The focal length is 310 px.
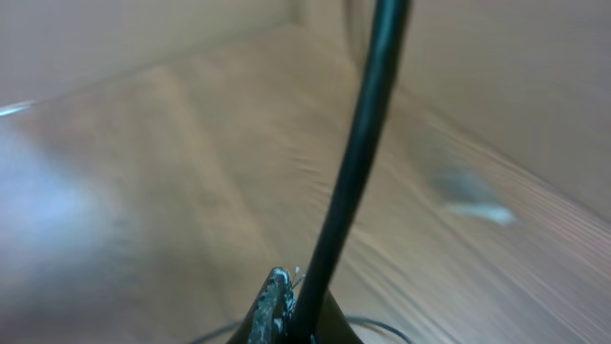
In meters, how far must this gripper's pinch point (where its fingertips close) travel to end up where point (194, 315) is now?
0.309

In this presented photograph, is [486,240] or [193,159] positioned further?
[193,159]

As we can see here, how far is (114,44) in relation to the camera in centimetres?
71.7

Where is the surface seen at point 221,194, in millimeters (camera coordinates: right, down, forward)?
(-122, 37, 468)

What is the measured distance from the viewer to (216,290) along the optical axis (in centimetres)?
36.7

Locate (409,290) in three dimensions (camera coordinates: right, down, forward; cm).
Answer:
(12.0, 13.6, 34.7)

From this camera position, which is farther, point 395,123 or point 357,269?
point 395,123

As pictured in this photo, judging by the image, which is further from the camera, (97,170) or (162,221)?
(97,170)

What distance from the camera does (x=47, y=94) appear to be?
2.304 ft

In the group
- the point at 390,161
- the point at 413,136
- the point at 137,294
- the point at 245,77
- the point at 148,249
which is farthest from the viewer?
the point at 245,77

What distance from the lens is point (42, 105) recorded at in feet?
2.279

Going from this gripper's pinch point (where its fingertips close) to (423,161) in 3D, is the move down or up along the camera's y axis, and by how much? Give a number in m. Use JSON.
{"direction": "up", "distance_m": 0.049}

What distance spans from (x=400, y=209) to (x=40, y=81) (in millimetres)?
803

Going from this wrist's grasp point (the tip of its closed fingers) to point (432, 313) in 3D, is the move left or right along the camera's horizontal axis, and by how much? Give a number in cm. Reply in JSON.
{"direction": "right", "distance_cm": 13.9}

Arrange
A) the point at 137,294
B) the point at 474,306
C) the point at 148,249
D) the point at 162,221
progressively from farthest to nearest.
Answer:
the point at 162,221 > the point at 148,249 > the point at 137,294 > the point at 474,306

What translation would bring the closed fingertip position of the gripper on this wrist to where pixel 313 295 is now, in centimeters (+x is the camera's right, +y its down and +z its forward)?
(0.3, -0.5, -2.2)

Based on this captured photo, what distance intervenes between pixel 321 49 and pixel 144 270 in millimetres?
619

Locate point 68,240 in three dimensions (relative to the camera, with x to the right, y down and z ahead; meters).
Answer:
(-0.333, 0.100, 0.435)

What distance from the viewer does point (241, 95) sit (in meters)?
0.651

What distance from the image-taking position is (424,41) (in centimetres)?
52.1

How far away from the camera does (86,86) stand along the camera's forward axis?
2.413 ft

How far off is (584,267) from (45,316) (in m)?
0.627

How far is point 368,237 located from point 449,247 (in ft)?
0.323

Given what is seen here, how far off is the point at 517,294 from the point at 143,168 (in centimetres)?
55.6

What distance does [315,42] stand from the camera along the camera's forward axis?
79.2 cm

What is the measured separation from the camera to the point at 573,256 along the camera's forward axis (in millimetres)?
358

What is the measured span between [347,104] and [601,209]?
0.401 metres
